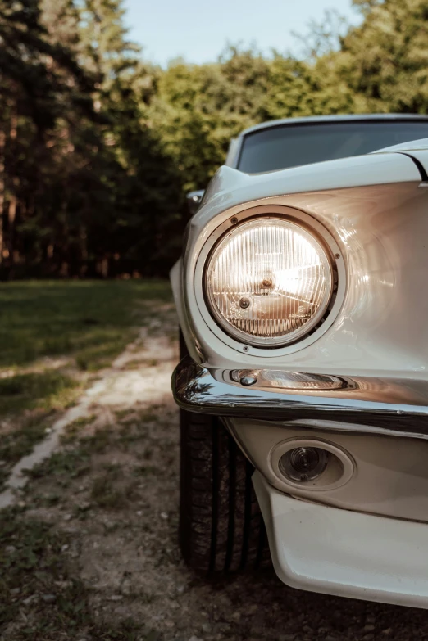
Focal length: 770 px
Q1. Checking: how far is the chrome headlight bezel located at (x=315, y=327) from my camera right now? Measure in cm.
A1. around 105.4cm

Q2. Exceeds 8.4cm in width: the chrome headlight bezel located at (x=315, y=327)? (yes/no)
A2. yes

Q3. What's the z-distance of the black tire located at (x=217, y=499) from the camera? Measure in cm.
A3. around 122.8cm

